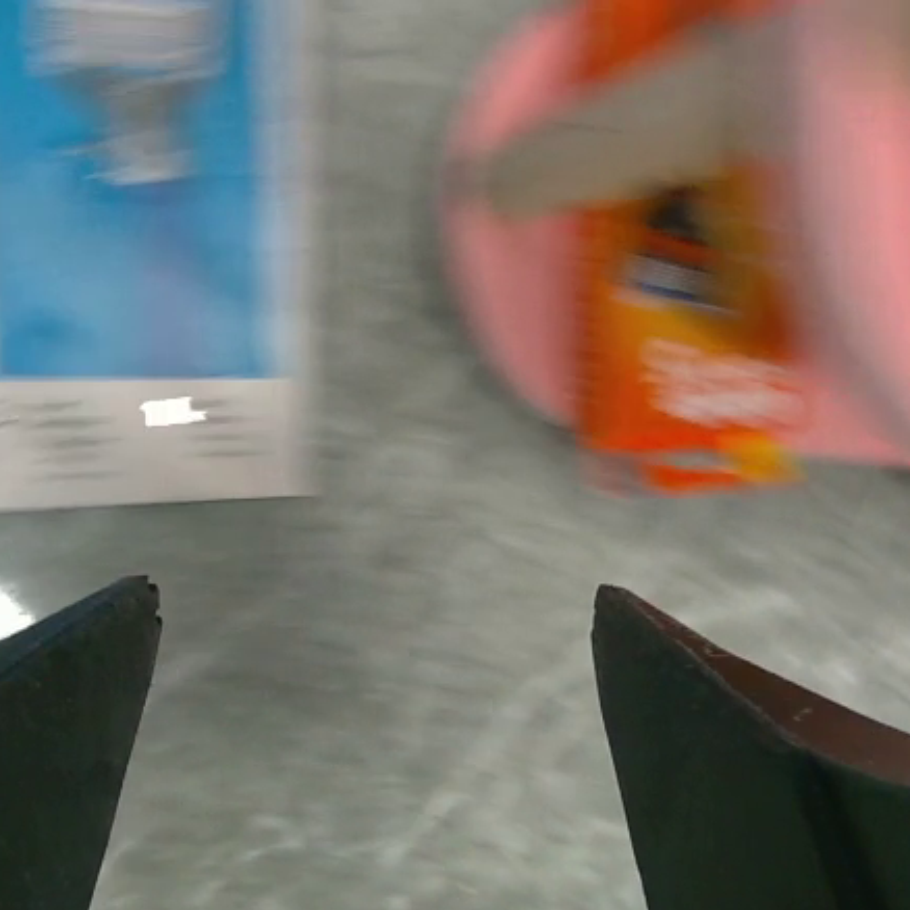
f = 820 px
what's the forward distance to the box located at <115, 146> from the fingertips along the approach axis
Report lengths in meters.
0.160 m

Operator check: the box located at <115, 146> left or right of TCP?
Left

